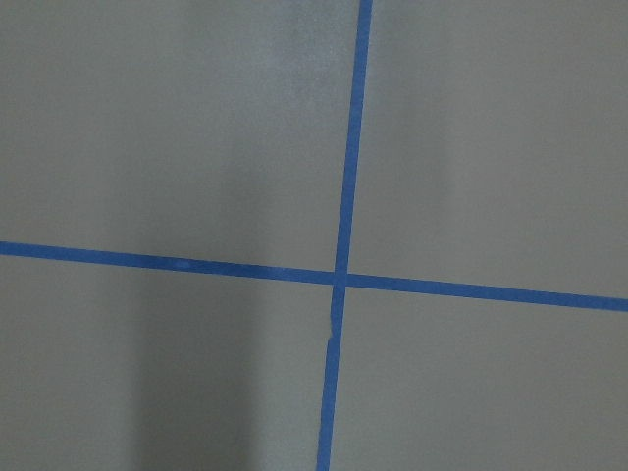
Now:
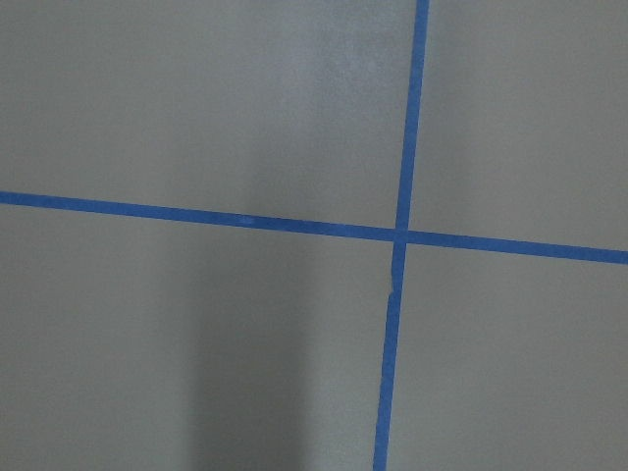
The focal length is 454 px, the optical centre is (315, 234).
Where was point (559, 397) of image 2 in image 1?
[494, 436]
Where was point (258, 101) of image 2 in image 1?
[195, 142]
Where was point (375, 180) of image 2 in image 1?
[314, 222]
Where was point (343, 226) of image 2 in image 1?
[283, 269]
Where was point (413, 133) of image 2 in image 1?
[352, 175]
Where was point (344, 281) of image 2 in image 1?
[284, 324]
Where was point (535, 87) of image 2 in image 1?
[473, 129]
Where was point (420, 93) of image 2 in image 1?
[359, 135]
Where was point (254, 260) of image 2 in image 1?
[193, 304]
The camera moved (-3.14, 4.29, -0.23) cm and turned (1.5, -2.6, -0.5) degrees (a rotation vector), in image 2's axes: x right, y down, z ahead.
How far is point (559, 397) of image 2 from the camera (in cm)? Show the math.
Same point in image 1: (494, 436)
Lens distortion: small
Corrected for the turn = (494, 436) rotated by (-1.5, 2.6, 0.5) degrees = (519, 456)
Disparity in y = 456 - 397 = 59 px
Pixels from centre = 456 - 234 = 222 px
Depth = (focal length * move down - pixels from centre * move ahead) / disparity = (454 * 4.29 - 222 * (-0.23)) / 59 = (1947.66 - (-51.06)) / 59 = 1998.72 / 59 = 33.9 cm
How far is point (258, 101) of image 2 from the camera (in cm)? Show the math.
Same point in image 1: (195, 142)
Lens distortion: small
Corrected for the turn = (195, 142) rotated by (-1.5, 2.6, 0.5) degrees = (218, 154)
Disparity in y = 154 - 101 = 53 px
Pixels from centre = 154 - 234 = -80 px
Depth = (focal length * move down - pixels from centre * move ahead) / disparity = (454 * 4.29 - (-80) * (-0.23)) / 53 = (1947.66 - 18.4) / 53 = 1929.26 / 53 = 36.4 cm
